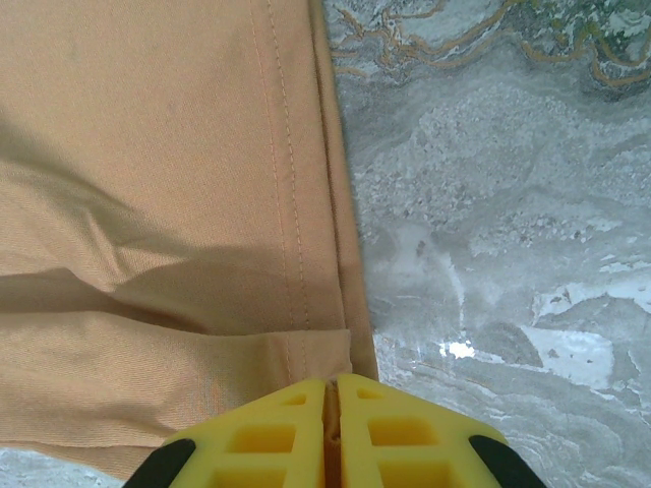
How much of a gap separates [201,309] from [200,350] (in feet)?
0.046

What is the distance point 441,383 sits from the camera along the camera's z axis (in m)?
0.142

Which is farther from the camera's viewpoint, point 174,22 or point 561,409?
point 561,409

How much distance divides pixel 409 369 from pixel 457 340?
2.0cm

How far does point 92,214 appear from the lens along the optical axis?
12.8 cm

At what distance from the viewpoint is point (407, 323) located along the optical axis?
0.453 ft

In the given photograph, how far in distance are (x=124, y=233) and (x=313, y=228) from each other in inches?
2.45

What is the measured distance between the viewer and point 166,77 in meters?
0.124

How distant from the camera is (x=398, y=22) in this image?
118 millimetres

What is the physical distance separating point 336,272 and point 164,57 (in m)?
0.087

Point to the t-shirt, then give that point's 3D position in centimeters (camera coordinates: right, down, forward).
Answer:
(153,153), at (-5.6, -2.9, 12.7)

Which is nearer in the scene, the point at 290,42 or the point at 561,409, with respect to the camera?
the point at 290,42

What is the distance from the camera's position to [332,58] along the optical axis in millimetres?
122

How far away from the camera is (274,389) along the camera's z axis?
0.130 metres

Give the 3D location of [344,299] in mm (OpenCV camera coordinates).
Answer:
(6, 18, 132)

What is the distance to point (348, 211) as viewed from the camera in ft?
0.420

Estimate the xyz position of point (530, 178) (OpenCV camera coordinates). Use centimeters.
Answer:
(6.5, -2.1, 12.5)
